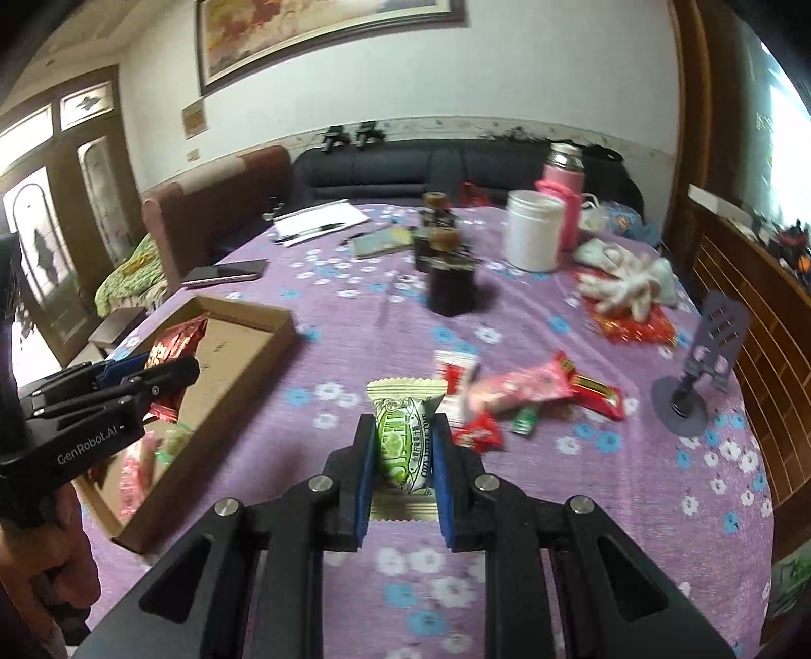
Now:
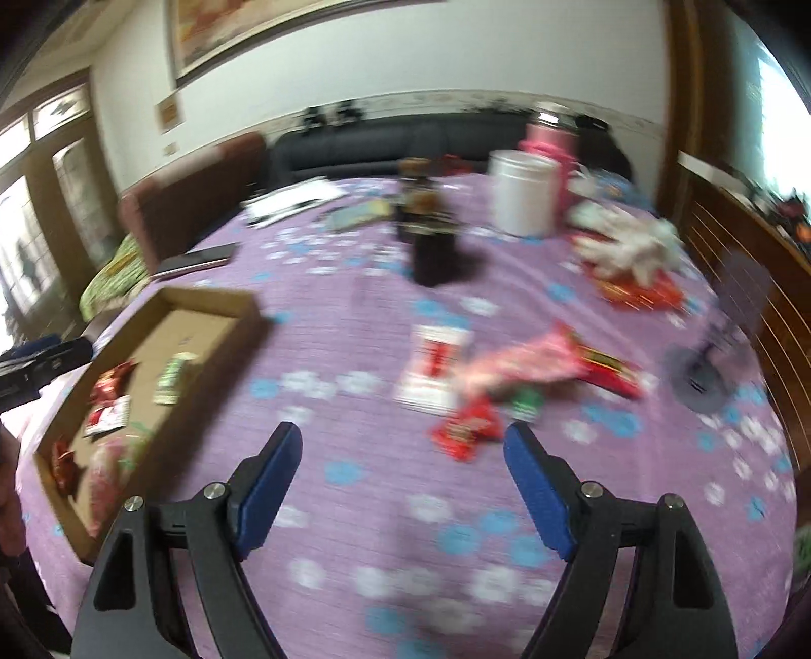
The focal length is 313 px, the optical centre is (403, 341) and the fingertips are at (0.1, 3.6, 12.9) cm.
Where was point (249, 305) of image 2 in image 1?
[285, 322]
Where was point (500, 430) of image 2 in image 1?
[500, 440]
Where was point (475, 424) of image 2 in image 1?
[479, 435]
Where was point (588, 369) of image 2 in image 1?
[579, 394]
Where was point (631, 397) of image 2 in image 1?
[616, 419]
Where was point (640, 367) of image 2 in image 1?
[627, 393]
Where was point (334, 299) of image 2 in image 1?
[359, 321]
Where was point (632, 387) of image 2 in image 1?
[618, 410]
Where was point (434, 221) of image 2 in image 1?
[451, 256]
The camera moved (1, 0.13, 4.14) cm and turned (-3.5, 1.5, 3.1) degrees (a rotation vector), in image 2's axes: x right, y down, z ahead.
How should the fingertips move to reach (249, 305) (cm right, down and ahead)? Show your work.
Same point in image 1: (285, 322)
Lens distortion: too large to triangulate
Depth ≈ 26.6 cm
Right of the camera ≈ -14.4 cm
Down from the camera ≈ -3.3 cm
From the fingertips = (right, down, depth) − fingertips = (-14.4, -3.3, 26.6) − (0.1, 3.6, 12.9) = (-14.5, -6.9, 13.7) cm
Between the fingers? no
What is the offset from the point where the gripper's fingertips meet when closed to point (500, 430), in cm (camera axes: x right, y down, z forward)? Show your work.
Same point in image 1: (500, 440)
Lens distortion: too large to triangulate
Depth ≈ 18.5 cm
Right of the camera ≈ 6.1 cm
Down from the camera ≈ 5.6 cm
From the fingertips = (right, down, depth) − fingertips = (6.1, 5.6, 18.5) − (0.1, 3.6, 12.9) = (6.0, 2.0, 5.6) cm
Between the fingers? no
